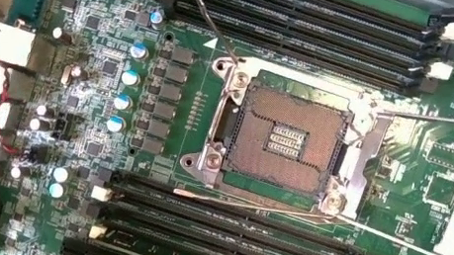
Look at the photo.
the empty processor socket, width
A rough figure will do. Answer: 0.06 m
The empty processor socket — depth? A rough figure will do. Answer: 0.22 m
